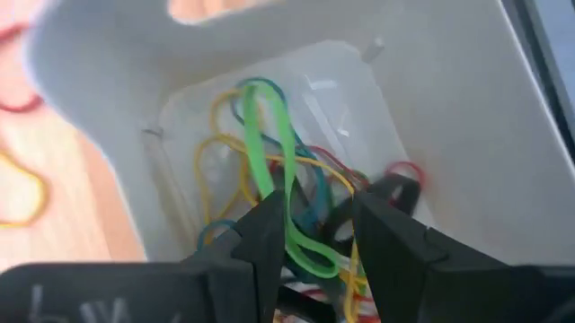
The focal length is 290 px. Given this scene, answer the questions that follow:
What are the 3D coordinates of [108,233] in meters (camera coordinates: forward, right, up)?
(0.149, -0.092, -0.037)

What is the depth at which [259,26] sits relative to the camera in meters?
0.130

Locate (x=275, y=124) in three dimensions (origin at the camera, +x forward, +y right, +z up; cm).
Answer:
(15.9, -0.6, 2.1)

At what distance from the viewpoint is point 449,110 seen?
12.2 centimetres

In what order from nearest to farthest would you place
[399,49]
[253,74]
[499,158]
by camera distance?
[499,158], [399,49], [253,74]

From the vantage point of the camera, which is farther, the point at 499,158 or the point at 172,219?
the point at 172,219

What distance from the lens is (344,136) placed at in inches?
6.38

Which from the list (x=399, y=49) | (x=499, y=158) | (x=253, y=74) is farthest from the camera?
(x=253, y=74)

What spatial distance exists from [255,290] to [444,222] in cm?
12.5

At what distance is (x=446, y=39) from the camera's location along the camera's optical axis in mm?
110

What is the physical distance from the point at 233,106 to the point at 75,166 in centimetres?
8.8

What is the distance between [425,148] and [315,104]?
6.2 centimetres

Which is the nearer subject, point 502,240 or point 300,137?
point 502,240

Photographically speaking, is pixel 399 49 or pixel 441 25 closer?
pixel 441 25

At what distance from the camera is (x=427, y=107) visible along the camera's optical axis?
5.32 inches

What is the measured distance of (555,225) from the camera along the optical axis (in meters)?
0.095

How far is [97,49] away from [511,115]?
5.45 inches

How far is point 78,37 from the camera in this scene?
0.087 meters

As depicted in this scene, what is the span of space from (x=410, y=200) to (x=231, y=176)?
0.305ft

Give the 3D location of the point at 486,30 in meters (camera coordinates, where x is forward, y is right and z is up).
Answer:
(0.094, 0.065, 0.043)

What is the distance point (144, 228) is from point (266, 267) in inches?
2.09

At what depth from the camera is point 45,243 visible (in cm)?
14.6

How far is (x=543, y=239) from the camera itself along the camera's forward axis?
101 mm
